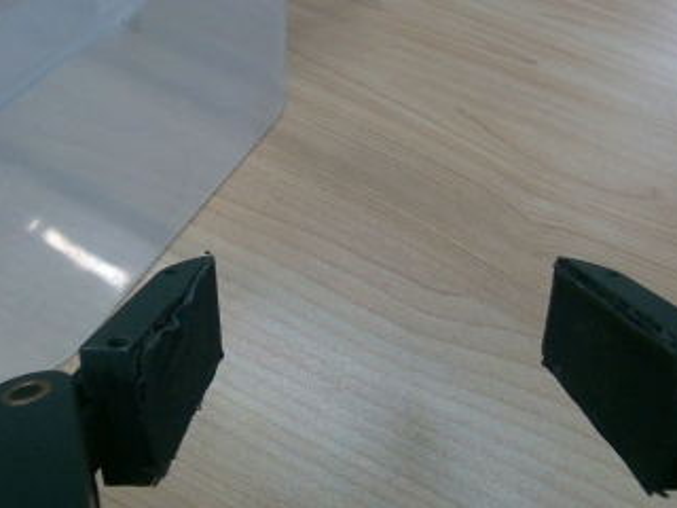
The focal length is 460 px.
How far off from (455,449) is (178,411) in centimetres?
9.9

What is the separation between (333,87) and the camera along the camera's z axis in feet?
0.726

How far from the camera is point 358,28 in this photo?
24.6 cm

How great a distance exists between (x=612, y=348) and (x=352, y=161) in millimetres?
140

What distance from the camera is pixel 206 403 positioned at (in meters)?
0.144

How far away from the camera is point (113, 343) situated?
0.065m

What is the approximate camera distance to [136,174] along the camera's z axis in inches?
5.68

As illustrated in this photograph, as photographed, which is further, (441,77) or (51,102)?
(441,77)

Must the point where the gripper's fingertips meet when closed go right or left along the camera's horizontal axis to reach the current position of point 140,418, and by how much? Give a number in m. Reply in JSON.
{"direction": "left", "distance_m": 0.038}

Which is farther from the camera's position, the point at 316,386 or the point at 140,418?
the point at 316,386

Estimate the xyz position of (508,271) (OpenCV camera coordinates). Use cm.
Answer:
(6.6, 0.7, 17.8)

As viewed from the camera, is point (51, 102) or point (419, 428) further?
point (419, 428)

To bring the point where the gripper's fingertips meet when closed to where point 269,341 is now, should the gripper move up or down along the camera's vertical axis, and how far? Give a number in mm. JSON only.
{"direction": "down", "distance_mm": 21}

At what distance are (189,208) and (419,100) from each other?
0.121m

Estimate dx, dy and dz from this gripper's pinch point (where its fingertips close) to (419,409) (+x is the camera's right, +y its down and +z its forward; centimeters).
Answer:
(1.7, 4.2, 3.7)

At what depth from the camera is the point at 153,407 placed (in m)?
0.067

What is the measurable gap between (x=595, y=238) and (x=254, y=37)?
15.6cm

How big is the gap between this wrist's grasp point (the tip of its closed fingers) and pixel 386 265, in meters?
0.063

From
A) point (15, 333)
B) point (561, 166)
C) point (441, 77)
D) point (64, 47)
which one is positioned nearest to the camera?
point (64, 47)

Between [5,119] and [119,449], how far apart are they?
0.073 metres

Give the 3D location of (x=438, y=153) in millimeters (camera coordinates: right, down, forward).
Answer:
(45, -45, 206)

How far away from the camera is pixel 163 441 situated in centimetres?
7.0

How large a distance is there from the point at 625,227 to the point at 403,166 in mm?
98

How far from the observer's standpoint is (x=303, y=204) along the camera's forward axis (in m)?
0.186

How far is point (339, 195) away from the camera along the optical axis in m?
0.189

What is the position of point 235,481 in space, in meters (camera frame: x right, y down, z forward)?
(-0.030, 0.067, 0.134)

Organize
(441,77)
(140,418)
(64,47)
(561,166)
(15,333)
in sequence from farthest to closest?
(441,77) → (561,166) → (15,333) → (64,47) → (140,418)
